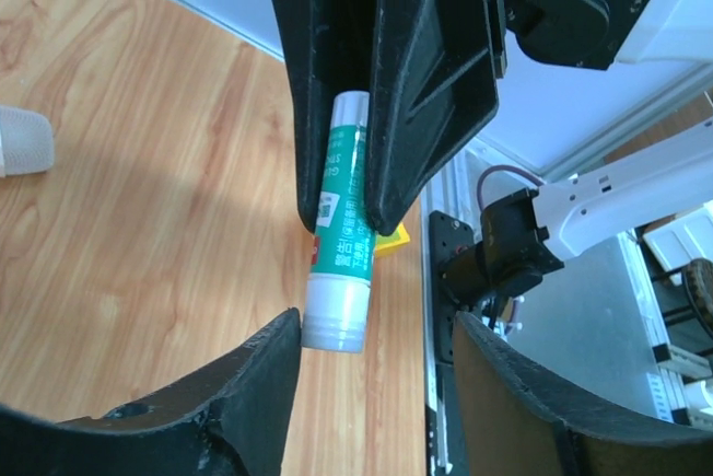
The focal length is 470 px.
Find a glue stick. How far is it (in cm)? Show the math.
Pixel: (345, 236)
Endpoints: (331, 349), (363, 92)
Span in pixels = √((363 − 331)² + (349 − 92)²) = 259 px
True span ≈ 8.0 cm
Distance = focal length × true span / span in pixels = 470 × 8.0 / 259 = 14.5 cm
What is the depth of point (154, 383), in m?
0.336
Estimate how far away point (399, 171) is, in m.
0.146
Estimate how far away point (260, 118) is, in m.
0.504
